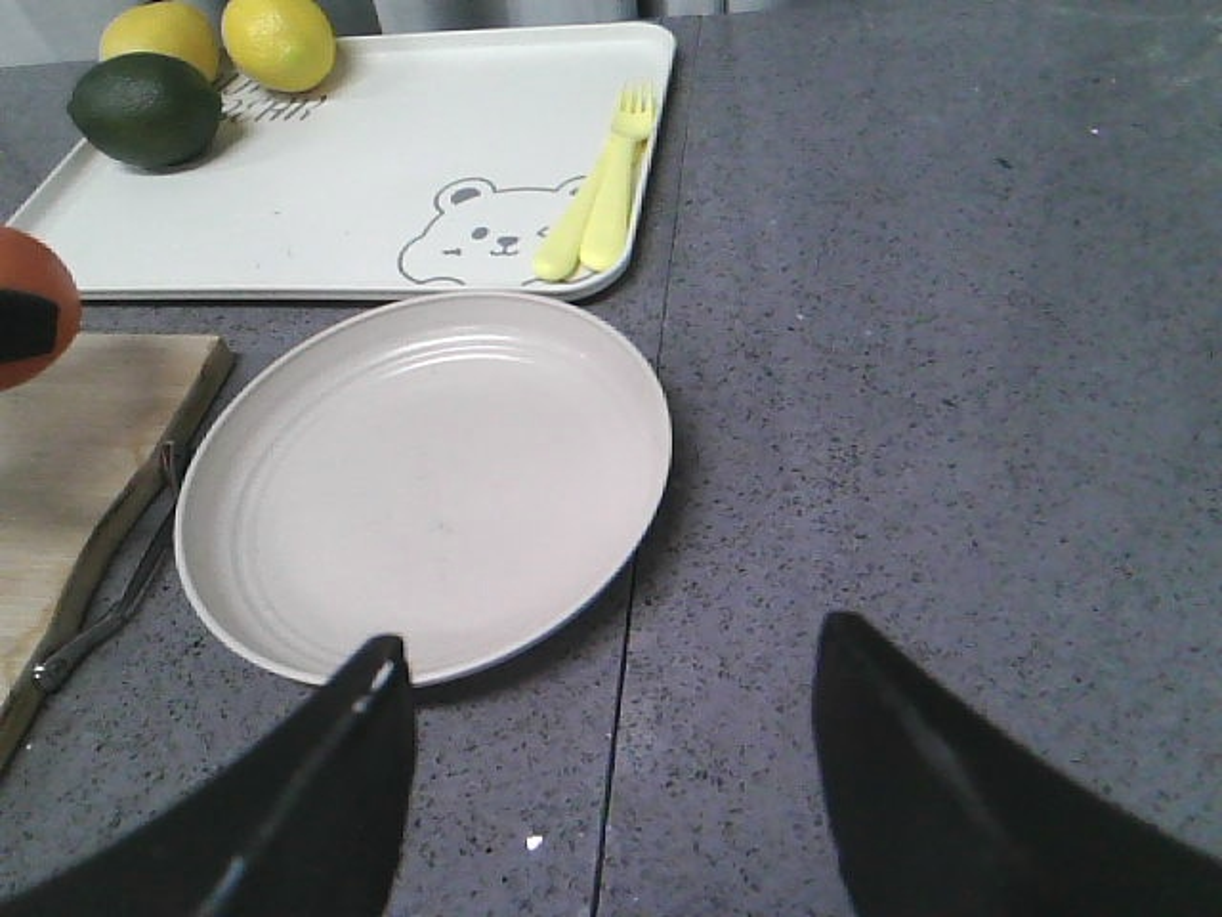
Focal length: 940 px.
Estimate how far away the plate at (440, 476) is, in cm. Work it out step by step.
Real size ≈ 19.4 cm
Opposite edges: (184, 488), (663, 488)
Apparent size = 663 - 184 = 479 px
Depth = focal length × real size / apparent size = 940 × 19.4 / 479 = 38.1 cm
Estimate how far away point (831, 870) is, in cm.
27.8
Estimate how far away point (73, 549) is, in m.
0.382
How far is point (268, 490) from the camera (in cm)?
40.3
